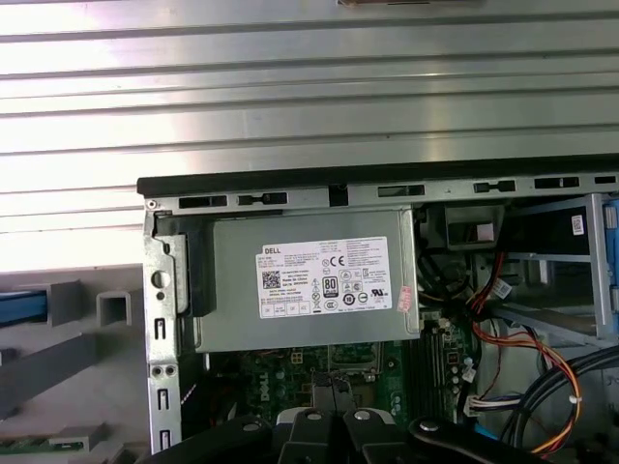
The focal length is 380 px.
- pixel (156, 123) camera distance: 381 mm
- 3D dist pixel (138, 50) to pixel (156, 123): 77 mm
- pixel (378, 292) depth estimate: 223 mm
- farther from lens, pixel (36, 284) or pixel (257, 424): pixel (36, 284)
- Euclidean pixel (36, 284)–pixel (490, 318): 430 mm
